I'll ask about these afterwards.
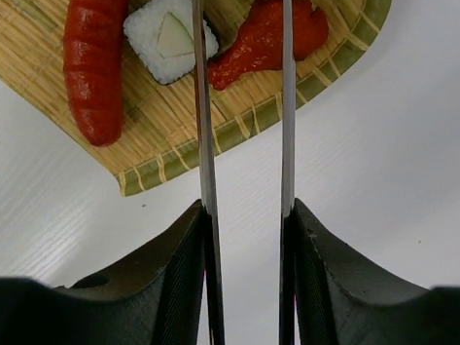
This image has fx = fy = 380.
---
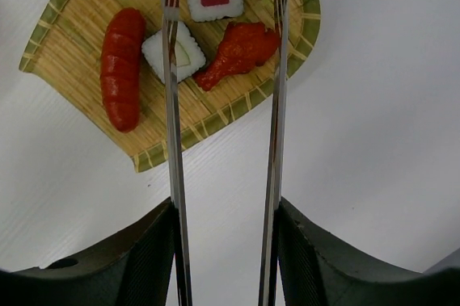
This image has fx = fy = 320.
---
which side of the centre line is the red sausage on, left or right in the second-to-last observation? left
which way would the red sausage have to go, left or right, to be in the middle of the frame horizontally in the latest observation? right
